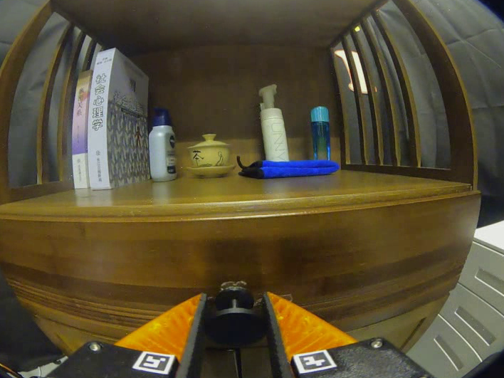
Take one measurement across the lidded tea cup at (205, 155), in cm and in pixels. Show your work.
True span: about 6.7 cm
Opposite edges: (189, 156), (230, 155)
Span in the image = sqrt((230 - 189)^2 + (156 - 155)^2) = 41 px
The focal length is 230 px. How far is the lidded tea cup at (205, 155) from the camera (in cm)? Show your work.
Distance = focal length * true span / span in the image = 230 * 6.7 / 41 = 37.6 cm
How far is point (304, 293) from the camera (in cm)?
15.9
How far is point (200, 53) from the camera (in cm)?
44.5
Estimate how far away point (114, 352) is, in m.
0.061
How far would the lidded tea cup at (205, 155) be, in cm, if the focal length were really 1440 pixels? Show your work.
Distance = focal length * true span / span in the image = 1440 * 6.7 / 41 = 235.3 cm
